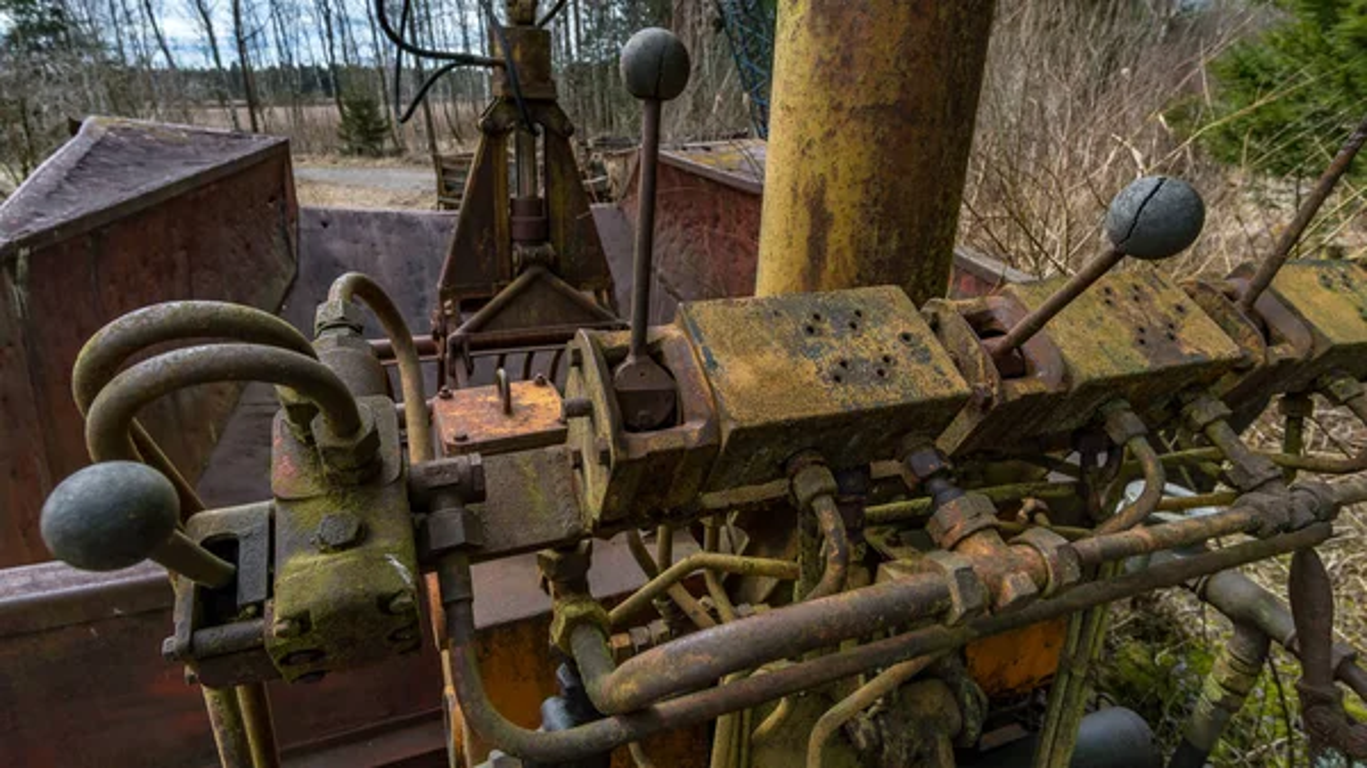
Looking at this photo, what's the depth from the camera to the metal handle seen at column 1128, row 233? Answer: ~18.0 in
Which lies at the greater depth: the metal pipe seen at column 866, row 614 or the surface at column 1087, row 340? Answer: the surface at column 1087, row 340
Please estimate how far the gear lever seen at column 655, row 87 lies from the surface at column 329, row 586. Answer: ~11.8 in
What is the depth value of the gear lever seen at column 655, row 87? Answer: ~18.6 in
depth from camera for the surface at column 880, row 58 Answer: ~25.9 in
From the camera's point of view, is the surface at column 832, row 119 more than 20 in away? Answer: yep
